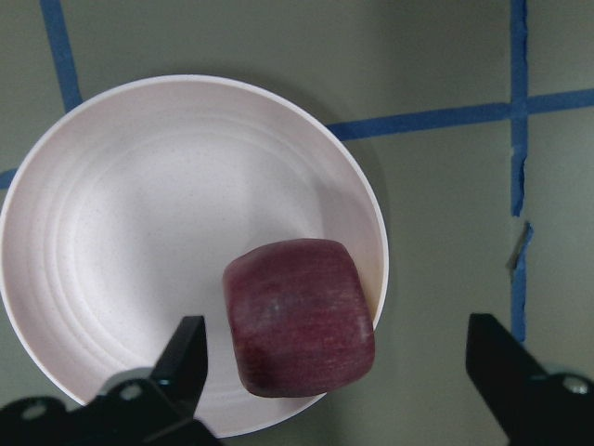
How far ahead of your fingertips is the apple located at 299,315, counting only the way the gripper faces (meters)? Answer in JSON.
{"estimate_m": 0.021}

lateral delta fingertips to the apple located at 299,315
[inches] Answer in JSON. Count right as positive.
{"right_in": -0.6}

